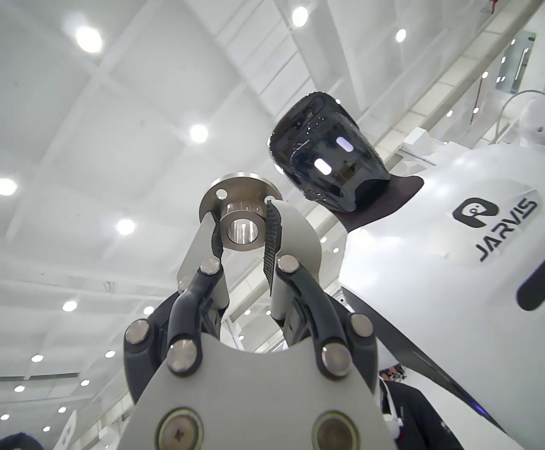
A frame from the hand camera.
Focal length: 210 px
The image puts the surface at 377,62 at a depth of 3.70 m.
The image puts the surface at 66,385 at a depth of 4.84 m.
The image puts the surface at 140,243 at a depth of 4.04 m.
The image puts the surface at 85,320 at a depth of 4.31 m.
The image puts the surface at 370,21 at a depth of 3.21 m.
